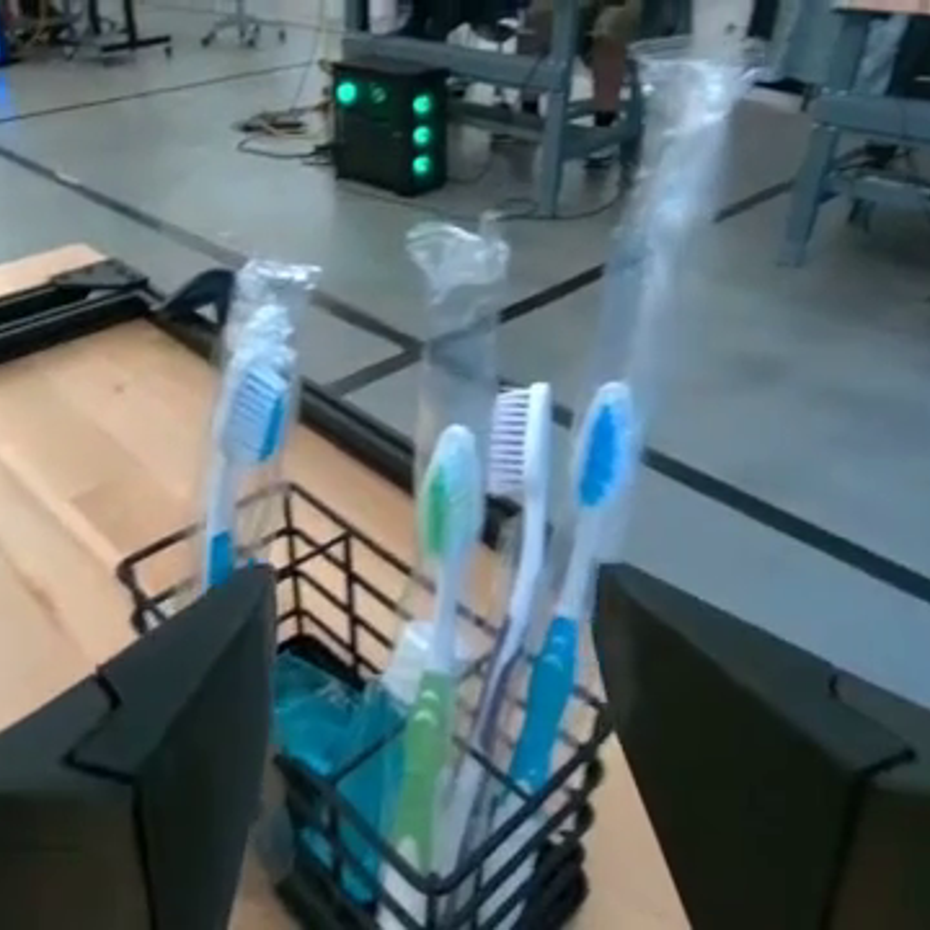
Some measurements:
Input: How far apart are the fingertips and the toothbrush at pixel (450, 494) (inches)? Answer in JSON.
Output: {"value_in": 3.2}
